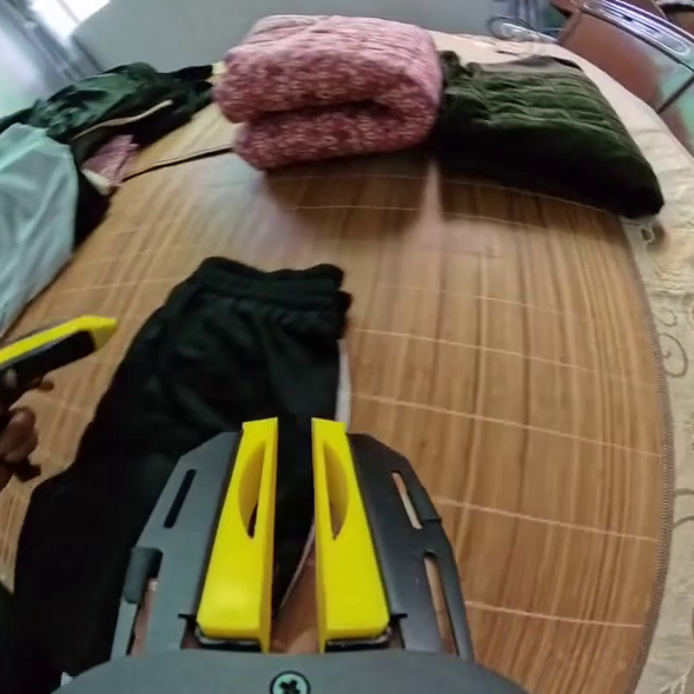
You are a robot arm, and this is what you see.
what is distance of the surface at (129, 339) to the camera
Options: 738 millimetres | 347 millimetres

347 millimetres

Give the depth of the surface at (376, 197) relative to the camera.
Options: 403 millimetres | 635 millimetres | 1001 millimetres | 1577 millimetres

403 millimetres

Depth-wise, which is further back, the surface at (311, 397) or the surface at (309, 219)?
Options: the surface at (311, 397) | the surface at (309, 219)

the surface at (309, 219)

Can you tell how far the surface at (480, 533) is from the camera?
Options: 388 millimetres | 205 millimetres

205 millimetres

How long would a straight line from the surface at (190, 556) to the surface at (129, 339) be?
Options: 801 millimetres | 1720 millimetres | 373 millimetres

373 millimetres

